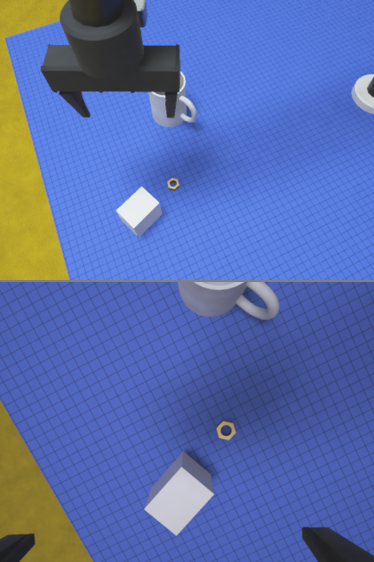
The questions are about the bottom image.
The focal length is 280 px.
sideways alignment to the nut at (228, 435) = right 49 mm
end effector to the nut at (228, 435) axial = 209 mm
tool tip to the block at (179, 494) along axis = 161 mm
